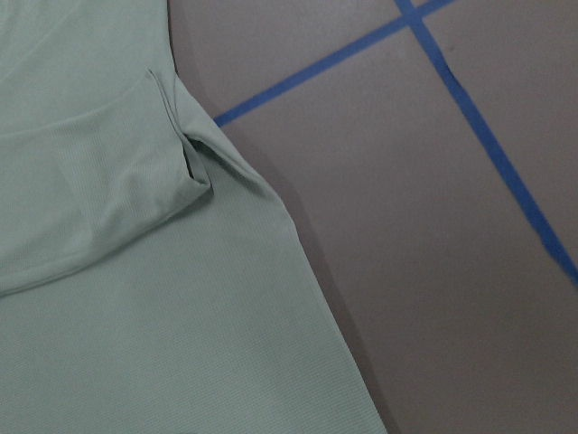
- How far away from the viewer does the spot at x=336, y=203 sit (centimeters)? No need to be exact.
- roughly 30 cm
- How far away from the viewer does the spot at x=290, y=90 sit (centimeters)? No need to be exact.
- roughly 32 cm
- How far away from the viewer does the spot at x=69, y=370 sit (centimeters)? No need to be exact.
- roughly 32 cm
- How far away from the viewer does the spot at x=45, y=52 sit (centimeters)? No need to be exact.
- roughly 39 cm
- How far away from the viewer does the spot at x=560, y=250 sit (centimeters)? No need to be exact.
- roughly 26 cm
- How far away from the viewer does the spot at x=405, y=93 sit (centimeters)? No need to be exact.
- roughly 30 cm
